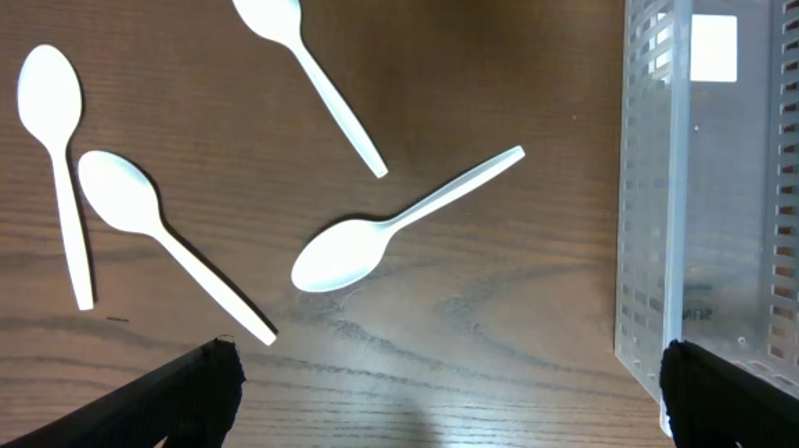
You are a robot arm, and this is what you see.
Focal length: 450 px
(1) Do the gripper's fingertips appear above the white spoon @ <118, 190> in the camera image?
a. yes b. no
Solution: b
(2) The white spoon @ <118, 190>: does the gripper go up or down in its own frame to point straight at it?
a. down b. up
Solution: a
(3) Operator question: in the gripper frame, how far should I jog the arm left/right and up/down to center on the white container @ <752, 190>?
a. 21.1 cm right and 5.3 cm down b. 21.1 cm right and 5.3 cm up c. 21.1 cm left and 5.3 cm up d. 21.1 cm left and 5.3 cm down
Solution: a
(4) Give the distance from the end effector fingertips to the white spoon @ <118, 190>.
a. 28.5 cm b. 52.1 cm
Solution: a
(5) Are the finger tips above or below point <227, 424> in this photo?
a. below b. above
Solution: b
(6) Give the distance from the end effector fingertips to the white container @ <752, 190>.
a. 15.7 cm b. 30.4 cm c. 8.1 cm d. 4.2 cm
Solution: b
